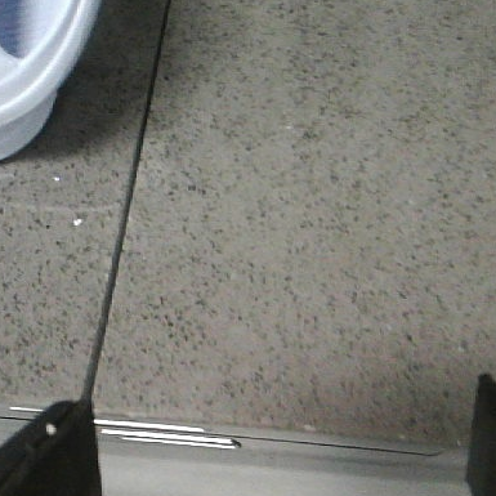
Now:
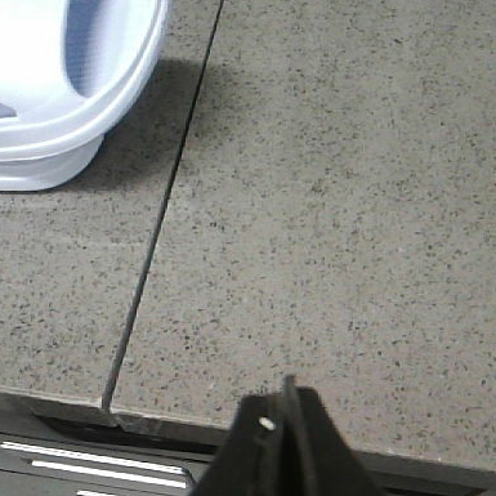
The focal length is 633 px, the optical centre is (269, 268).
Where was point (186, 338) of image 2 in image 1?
[169, 324]
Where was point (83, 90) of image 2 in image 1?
[18, 47]
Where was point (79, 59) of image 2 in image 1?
[10, 6]
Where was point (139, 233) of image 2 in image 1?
[109, 205]
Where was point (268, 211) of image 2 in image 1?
[254, 166]
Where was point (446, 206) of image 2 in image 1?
[464, 144]
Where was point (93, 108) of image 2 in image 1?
[30, 71]
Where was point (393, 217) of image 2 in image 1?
[400, 161]
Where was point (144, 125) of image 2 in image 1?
[106, 71]
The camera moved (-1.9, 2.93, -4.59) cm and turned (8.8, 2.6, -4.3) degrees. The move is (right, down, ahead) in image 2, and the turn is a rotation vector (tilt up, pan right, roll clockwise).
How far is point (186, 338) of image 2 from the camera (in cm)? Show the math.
In image 1: (169, 324)
Lens distortion: small
With the camera's turn undone = (169, 324) rotated by (-8.8, -2.6, 4.3) degrees = (129, 416)
Shift in y = 416 - 338 = 78 px
Pixels from centre = 416 - 268 = 148 px
Depth = (focal length · move down - pixels from centre · move ahead) / shift = (633 · 2.93 - 148 · (-4.59)) / 78 = (1854.69 - (-679.32)) / 78 = 2534.01 / 78 = 32.5 cm
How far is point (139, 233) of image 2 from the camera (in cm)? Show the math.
In image 1: (109, 205)
Lens distortion: small
With the camera's turn undone = (109, 205) rotated by (-8.8, -2.6, 4.3) degrees = (80, 289)
Shift in x = 80 - 139 = -59 px
Pixels from centre = 80 - 269 = -189 px
Depth = (focal length · move right - pixels from centre · move ahead) / shift = (633 · (-1.9) - (-189) · (-4.59)) / (-59) = (-1202.7 - 867.51) / (-59) = -2070.21 / (-59) = 35.1 cm
